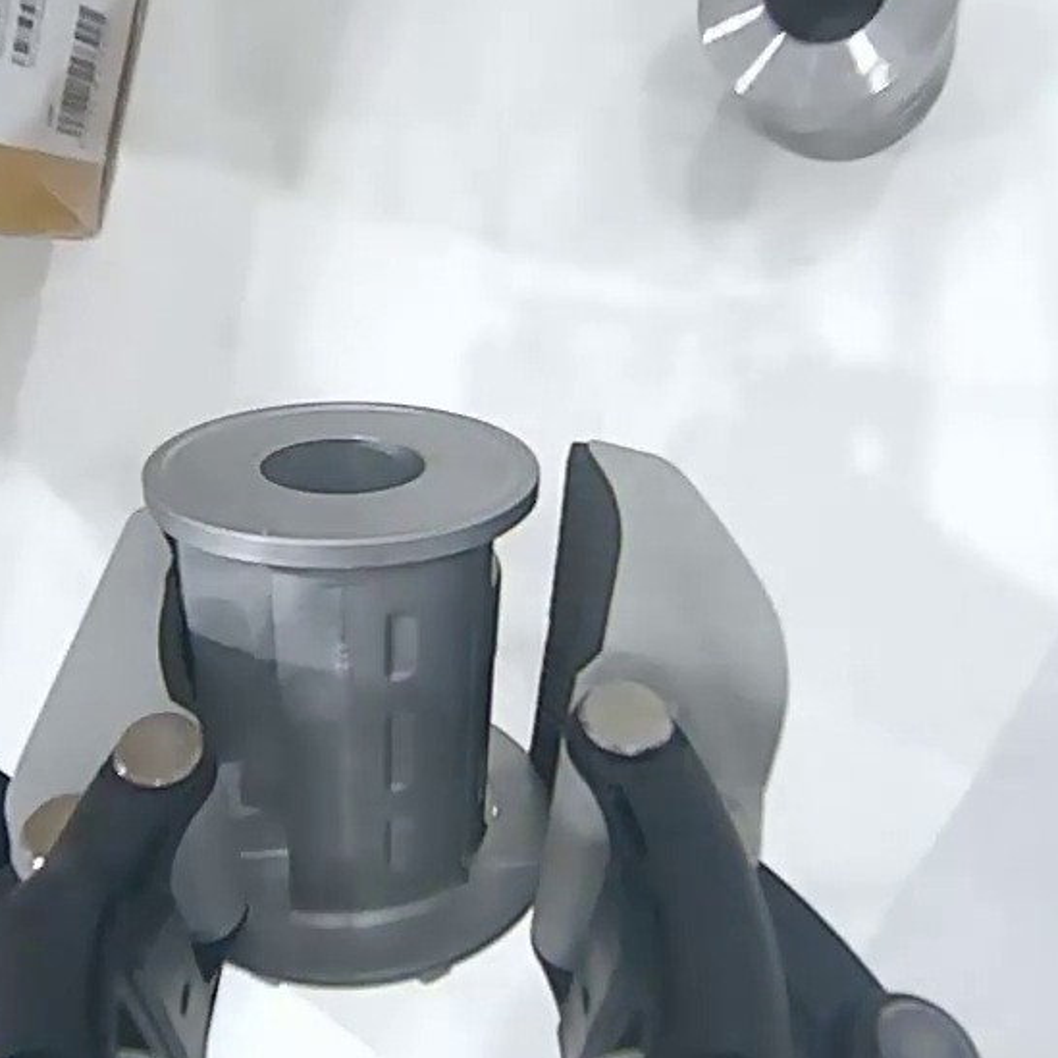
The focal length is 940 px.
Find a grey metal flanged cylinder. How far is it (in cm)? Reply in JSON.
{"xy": [334, 534], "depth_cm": 9.3}
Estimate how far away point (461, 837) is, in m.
0.107
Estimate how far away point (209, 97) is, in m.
0.263
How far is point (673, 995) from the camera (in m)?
0.066
